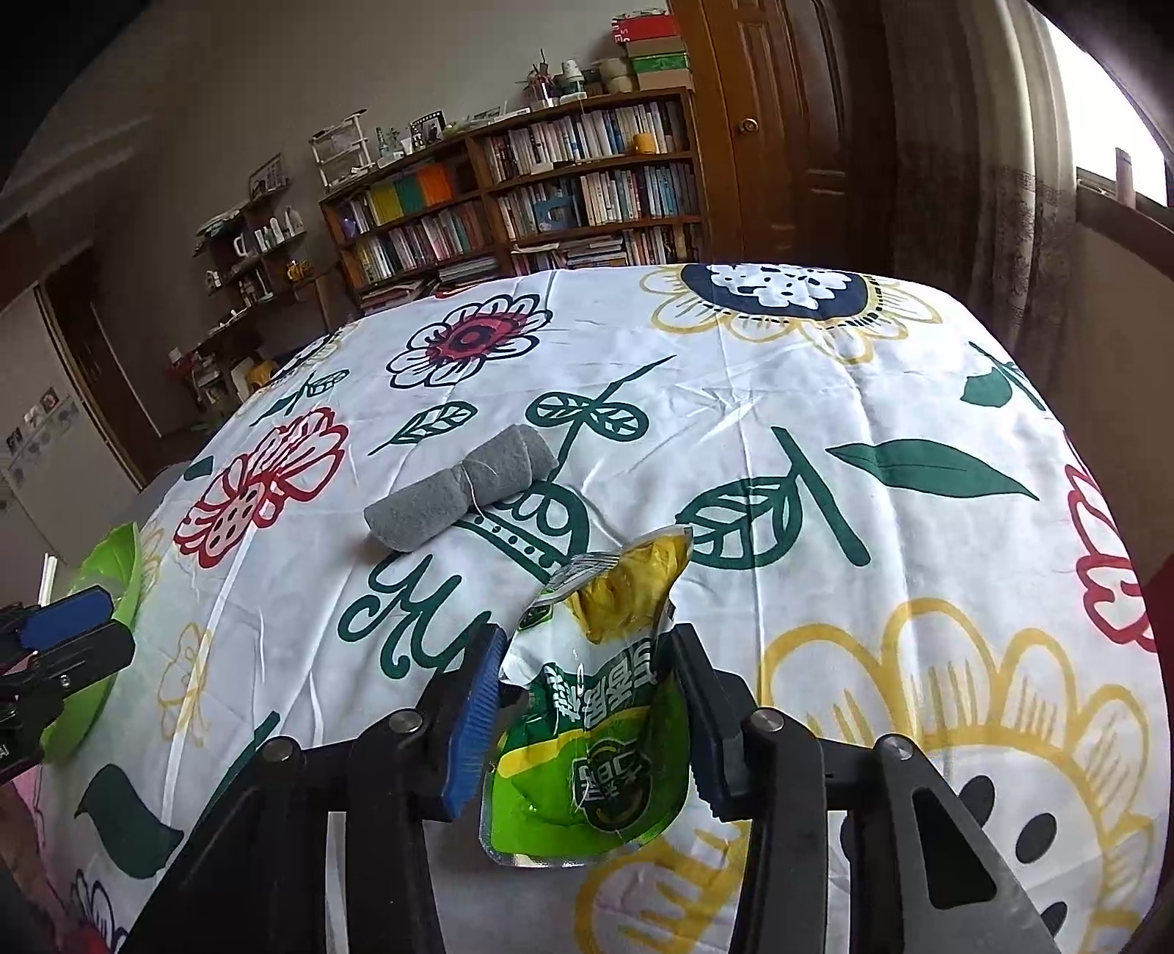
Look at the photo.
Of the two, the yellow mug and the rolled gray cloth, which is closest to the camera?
The rolled gray cloth.
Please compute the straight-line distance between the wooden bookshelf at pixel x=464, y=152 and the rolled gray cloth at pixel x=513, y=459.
184.9 cm.
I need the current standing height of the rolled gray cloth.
2.1 cm.
